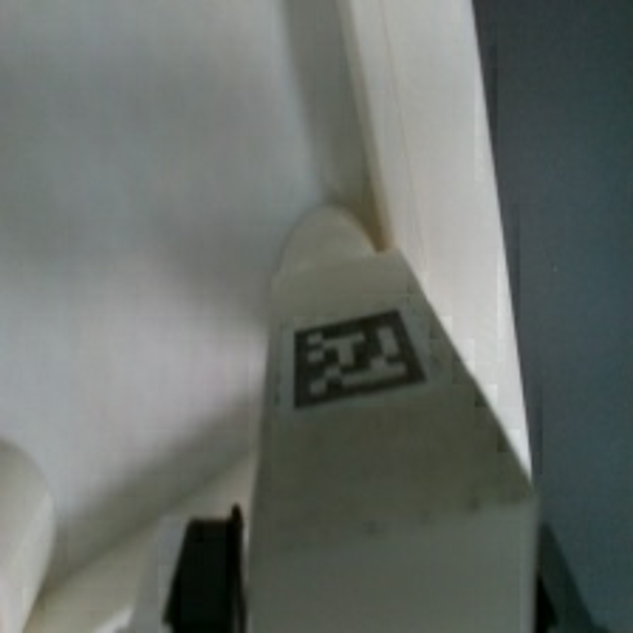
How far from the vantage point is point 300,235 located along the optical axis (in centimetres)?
12.9

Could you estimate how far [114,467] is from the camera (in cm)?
14.3

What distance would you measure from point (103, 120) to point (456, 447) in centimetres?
10.8

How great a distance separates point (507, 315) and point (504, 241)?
0.103ft

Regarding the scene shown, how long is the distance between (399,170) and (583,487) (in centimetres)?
11.4

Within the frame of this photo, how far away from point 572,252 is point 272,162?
0.101 metres

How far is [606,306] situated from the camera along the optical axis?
15.5 cm

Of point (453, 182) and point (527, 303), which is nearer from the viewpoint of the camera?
point (453, 182)

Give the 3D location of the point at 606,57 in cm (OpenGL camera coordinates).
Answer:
(8.9, 4.4, -13.9)

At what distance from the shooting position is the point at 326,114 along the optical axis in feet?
0.426

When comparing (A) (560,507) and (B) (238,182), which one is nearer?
(B) (238,182)

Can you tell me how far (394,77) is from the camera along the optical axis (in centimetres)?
10.5

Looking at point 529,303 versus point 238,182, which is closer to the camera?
point 238,182

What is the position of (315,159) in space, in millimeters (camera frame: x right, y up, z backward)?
(-2, 25, -132)

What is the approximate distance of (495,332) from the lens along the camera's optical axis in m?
0.121

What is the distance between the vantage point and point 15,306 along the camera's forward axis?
0.130 m

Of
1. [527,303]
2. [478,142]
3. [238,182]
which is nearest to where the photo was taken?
[478,142]

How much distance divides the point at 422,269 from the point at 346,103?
0.037m

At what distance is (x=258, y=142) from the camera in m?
0.129

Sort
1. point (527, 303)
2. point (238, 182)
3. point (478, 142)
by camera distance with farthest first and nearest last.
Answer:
point (527, 303), point (238, 182), point (478, 142)

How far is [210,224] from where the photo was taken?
0.434ft

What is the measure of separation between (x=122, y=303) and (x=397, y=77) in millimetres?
87

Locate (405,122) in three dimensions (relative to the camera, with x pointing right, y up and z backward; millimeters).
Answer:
(20, 26, -107)
